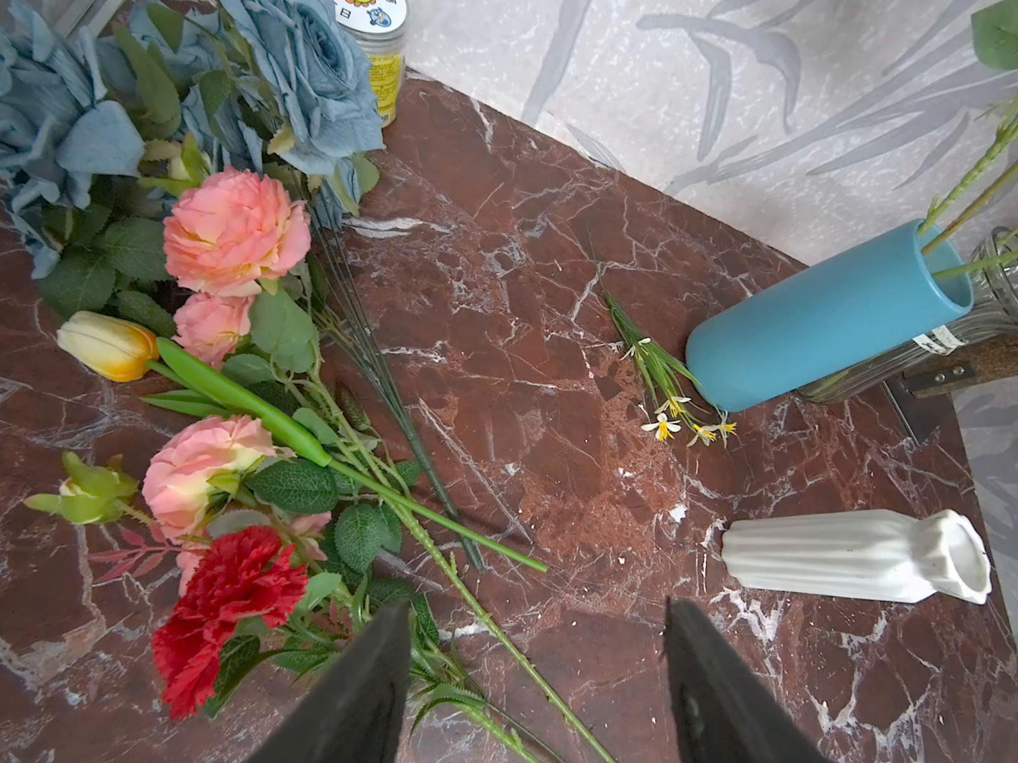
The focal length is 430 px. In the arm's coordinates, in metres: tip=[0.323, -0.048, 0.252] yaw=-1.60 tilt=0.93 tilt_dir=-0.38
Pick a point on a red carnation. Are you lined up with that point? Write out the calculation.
Red carnation: at (225, 599)
Where the gripper would land if lowered vertically: (396, 586)
Error right in the image: about -0.084 m
Error up in the image: about -0.001 m
Image right, in the arm's axes = (cos(yaw), sin(yaw)) = (cos(-1.60), sin(-1.60)) = (-0.029, -1.000)
Image up, in the arm's axes = (-sin(yaw), cos(yaw)) = (1.000, -0.029)
Move = error right * image right + error up * image up = -0.084 * (-0.029, -1.000) + (-0.001) * (1.000, -0.029) = (0.001, 0.084) m
New position = tip + move = (0.323, -0.048) + (0.001, 0.084) = (0.324, 0.036) m
Length of the move = sqrt(0.001^2 + 0.084^2) = 0.084 m
Lined up (within 0.02 m)? 0.084 >= 0.02, so no
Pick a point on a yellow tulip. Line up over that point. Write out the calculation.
Yellow tulip: at (106, 347)
Where the gripper would land if lowered vertically: (396, 586)
Error right in the image: about -0.180 m
Error up in the image: about 0.122 m
Image right, in the arm's axes = (cos(yaw), sin(yaw)) = (cos(-1.60), sin(-1.60)) = (-0.029, -1.000)
Image up, in the arm's axes = (-sin(yaw), cos(yaw)) = (1.000, -0.029)
Move = error right * image right + error up * image up = -0.180 * (-0.029, -1.000) + 0.122 * (1.000, -0.029) = (0.127, 0.176) m
New position = tip + move = (0.323, -0.048) + (0.127, 0.176) = (0.450, 0.128) m
Length of the move = sqrt(0.127^2 + 0.176^2) = 0.217 m
Already lined up (within 0.02 m)? 0.217 >= 0.02, so no
